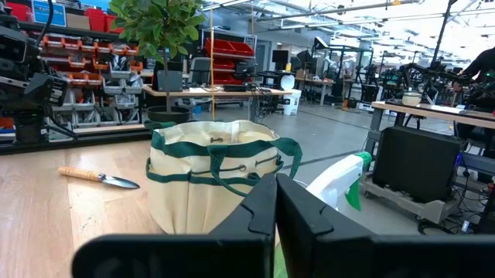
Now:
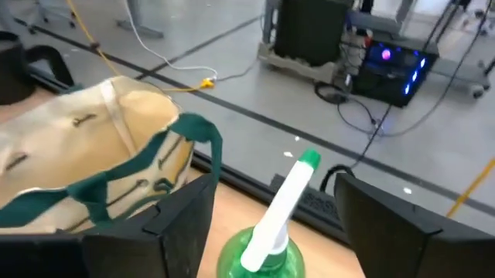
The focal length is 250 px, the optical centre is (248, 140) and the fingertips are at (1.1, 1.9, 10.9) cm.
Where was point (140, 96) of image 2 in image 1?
[252, 135]
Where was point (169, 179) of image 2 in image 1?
[259, 174]
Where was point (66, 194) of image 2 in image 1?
[204, 152]
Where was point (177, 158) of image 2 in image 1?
[267, 168]
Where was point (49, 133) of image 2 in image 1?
[198, 137]
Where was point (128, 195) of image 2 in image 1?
[232, 171]
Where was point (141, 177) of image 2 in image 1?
[243, 163]
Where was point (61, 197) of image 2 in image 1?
[201, 151]
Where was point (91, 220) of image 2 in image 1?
[211, 172]
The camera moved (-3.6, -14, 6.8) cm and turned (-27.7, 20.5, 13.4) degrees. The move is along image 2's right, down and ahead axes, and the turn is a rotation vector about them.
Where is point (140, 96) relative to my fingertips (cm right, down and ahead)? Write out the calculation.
Match in image 1: (252, 135)
Lens distortion: small
Corrected for the turn = (252, 135) rotated by (27.7, -20.5, -13.4) degrees = (133, 8)
Parallax in y = 8 − 96 = -88 px
Pixels from centre = 8 − 140 = -132 px
Depth = (focal length × move down − pixels from centre × move ahead) / parallax = (250 × (-14) − (-132) × 6.8) / (-88) = (-3500 − (-897.6)) / (-88) = -2602.4 / (-88) = 29.6 cm
Right of the camera ≈ -12.9 cm
Down from the camera ≈ -5.1 cm
From the fingertips = (right, down, depth) − fingertips = (-12.9, -5.1, 29.6) − (1.1, 1.9, 10.9) = (-14.0, -7.0, 18.7) cm
Is that point where the fingertips would close? no
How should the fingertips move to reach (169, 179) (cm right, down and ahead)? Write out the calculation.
Match in image 1: (259, 174)
Lens distortion: small
Corrected for the turn = (259, 174) rotated by (27.7, -20.5, -13.4) degrees = (157, 55)
Parallax in y = 55 − 179 = -124 px
Pixels from centre = 55 − 140 = -85 px
Depth = (focal length × move down − pixels from centre × move ahead) / parallax = (250 × (-14) − (-85) × 6.8) / (-124) = (-3500 − (-578)) / (-124) = -2922 / (-124) = 23.6 cm
Right of the camera = (x − centre x) × depth / focal length = (169 − 248) × 23.6 / 250 = -7.5 cm
Down from the camera = (y − centre y) × depth / focal length = (179 − 140) × 23.6 / 250 = 3.7 cm
From the fingertips = (right, down, depth) − fingertips = (-7.5, 3.7, 23.6) − (1.1, 1.9, 10.9) = (-8.6, 1.8, 12.7) cm
Is that point where the fingertips would close? no
